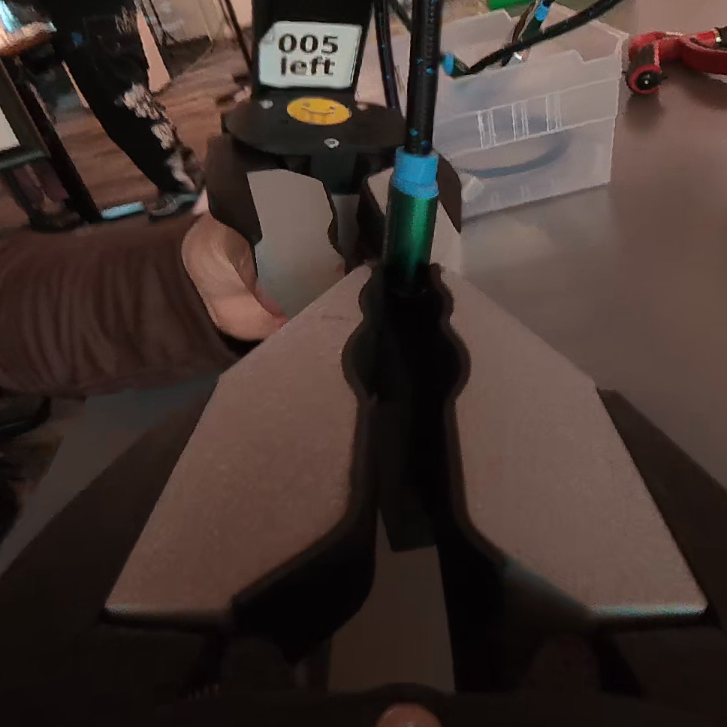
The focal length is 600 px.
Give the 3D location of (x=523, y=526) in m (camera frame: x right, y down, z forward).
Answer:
(0.020, 0.019, 0.073)

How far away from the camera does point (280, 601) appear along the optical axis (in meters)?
0.069

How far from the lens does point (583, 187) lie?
43.2 cm

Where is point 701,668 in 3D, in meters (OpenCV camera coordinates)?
(0.033, 0.029, 0.059)

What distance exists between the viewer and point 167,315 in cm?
34.9

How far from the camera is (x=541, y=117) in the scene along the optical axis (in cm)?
39.3

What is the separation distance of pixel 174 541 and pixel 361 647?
0.161m

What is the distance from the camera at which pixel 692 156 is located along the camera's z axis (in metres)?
0.434

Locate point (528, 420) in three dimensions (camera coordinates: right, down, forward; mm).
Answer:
(25, 8, 88)

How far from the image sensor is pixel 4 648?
65 millimetres

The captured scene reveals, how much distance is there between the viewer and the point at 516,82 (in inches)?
14.78

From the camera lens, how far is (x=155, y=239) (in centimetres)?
35.3

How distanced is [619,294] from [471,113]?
161mm

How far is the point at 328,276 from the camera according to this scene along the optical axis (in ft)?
0.576
